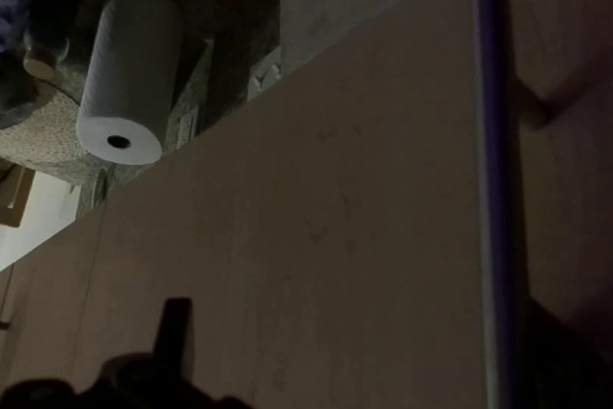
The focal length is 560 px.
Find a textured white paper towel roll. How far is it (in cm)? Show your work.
Location: (126, 103)
Opposite edges: (89, 66), (173, 83)
Size in the image = √((173 - 89)² + (83 - 66)²) = 86 px
Physical size ≈ 14.8 cm
Depth = focal length · physical size / size in the image = 560 · 14.8 / 86 = 96.4 cm
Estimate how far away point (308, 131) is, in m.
0.281
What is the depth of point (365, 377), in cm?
20.8
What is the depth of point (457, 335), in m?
0.183
